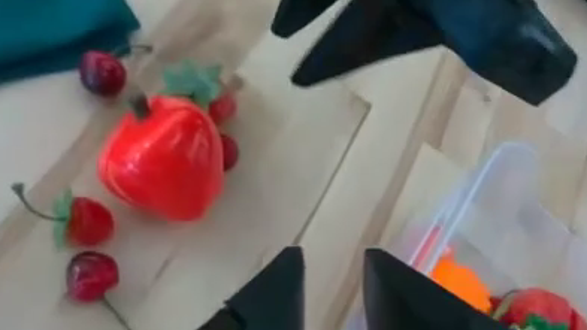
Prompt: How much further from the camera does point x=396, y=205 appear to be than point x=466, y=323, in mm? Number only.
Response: 241

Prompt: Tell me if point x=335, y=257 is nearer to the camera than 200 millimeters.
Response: No.

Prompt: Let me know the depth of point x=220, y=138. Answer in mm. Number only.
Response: 244

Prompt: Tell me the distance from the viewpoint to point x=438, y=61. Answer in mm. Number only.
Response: 378

